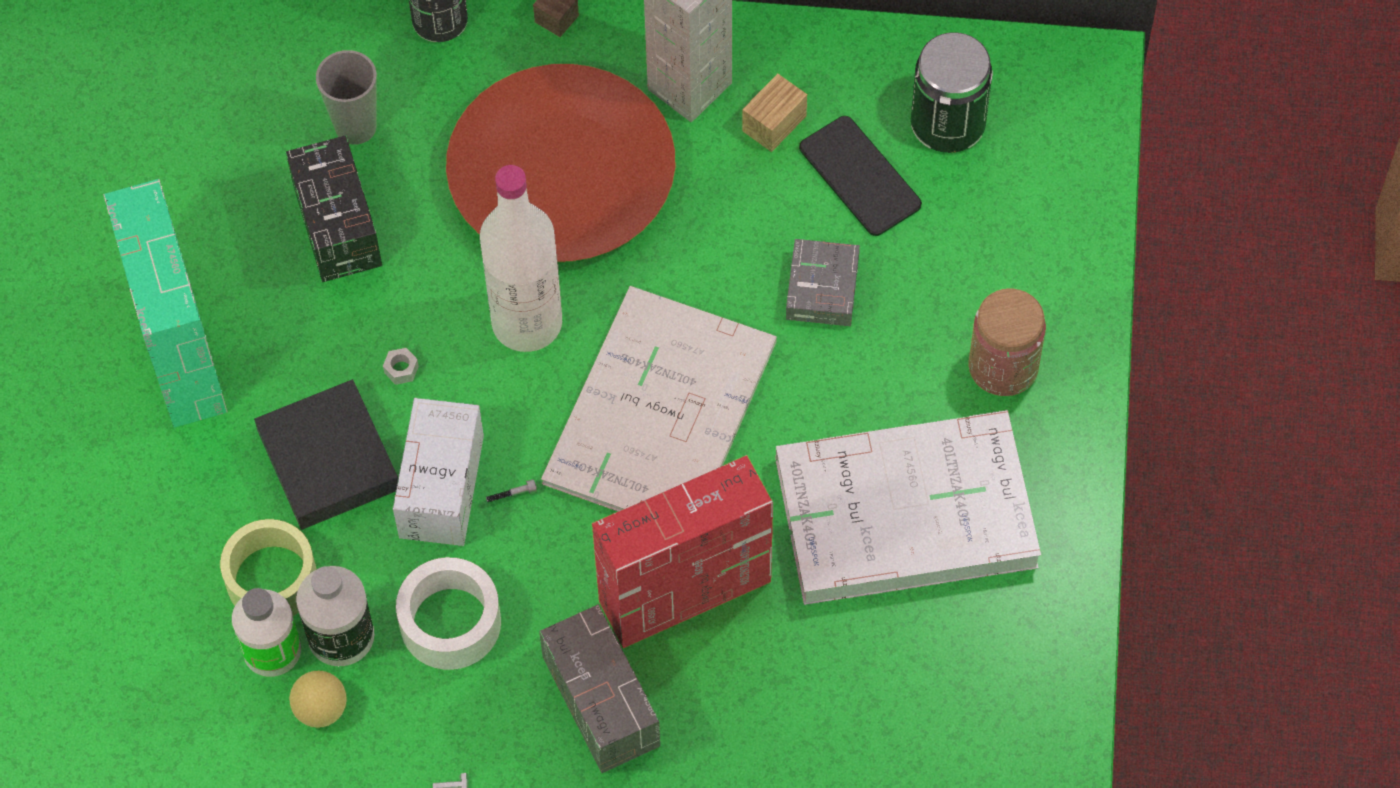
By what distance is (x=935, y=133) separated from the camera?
12.072 ft

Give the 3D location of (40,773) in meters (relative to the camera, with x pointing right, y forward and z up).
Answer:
(-0.663, 3.398, -0.382)

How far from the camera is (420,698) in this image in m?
3.43

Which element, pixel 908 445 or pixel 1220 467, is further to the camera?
pixel 1220 467

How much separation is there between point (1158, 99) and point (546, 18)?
127.1 centimetres

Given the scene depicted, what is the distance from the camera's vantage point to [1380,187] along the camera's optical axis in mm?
4678

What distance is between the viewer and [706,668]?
344.3 cm

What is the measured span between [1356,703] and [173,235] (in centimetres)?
173.8

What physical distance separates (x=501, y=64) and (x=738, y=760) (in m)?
0.87

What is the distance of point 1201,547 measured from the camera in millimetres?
4435

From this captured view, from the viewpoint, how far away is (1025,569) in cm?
348.8

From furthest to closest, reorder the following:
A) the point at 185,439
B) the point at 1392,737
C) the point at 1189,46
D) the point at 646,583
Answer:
the point at 1189,46 → the point at 1392,737 → the point at 185,439 → the point at 646,583

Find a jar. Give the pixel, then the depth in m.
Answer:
(1007,342), 3.480 m

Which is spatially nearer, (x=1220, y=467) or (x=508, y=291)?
(x=508, y=291)

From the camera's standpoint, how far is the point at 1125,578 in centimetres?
441.6

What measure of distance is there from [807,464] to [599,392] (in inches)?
9.41

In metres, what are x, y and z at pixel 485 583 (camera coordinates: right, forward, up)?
(-0.218, 3.435, -0.193)

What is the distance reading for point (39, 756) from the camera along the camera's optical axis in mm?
3406

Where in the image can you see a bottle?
[520, 267]
